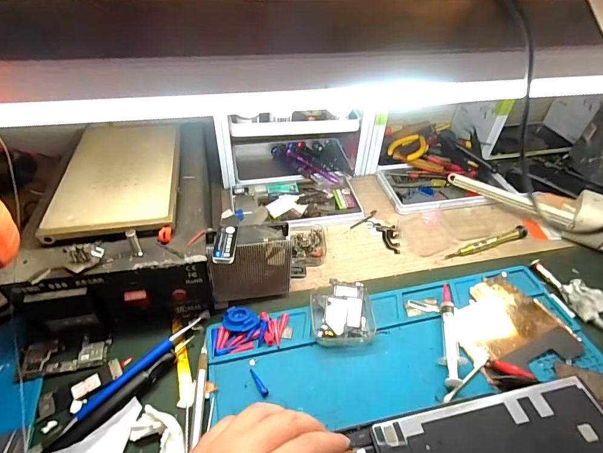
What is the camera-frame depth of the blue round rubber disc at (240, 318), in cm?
35.2
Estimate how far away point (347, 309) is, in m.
0.347
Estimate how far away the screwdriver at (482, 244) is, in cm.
45.2
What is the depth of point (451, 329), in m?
0.344
